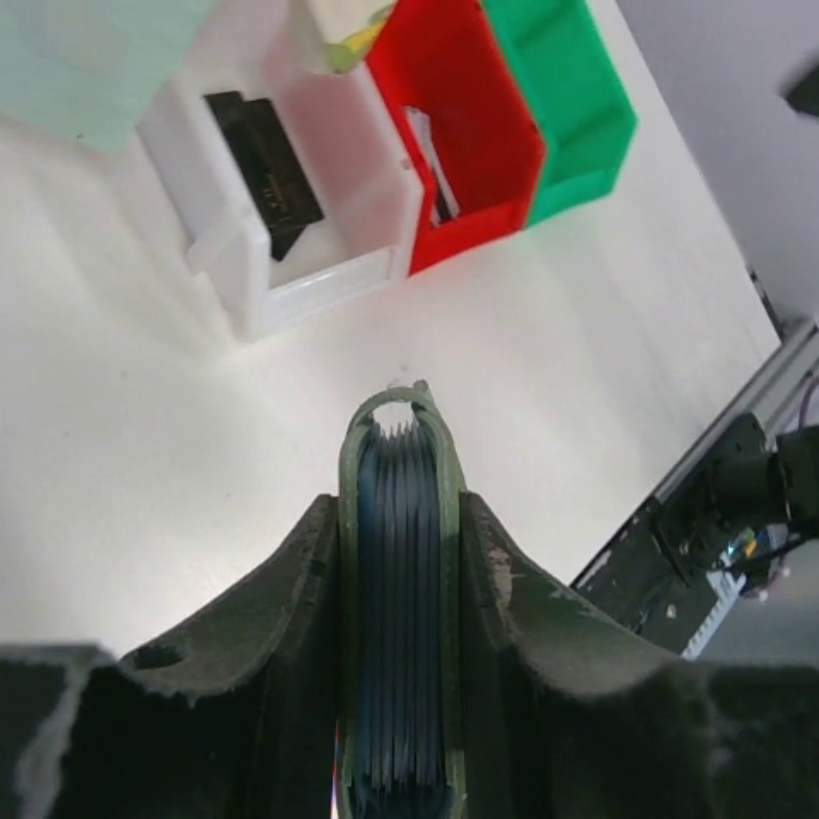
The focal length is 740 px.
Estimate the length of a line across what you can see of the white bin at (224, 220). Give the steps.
Real size ~ 13.2 cm
Edges: (170, 197), (385, 109)
Size in pixels = sqrt((385 - 170)**2 + (197 - 109)**2) = 232 px
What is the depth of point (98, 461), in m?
0.37
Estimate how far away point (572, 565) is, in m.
0.55
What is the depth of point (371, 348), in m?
0.48
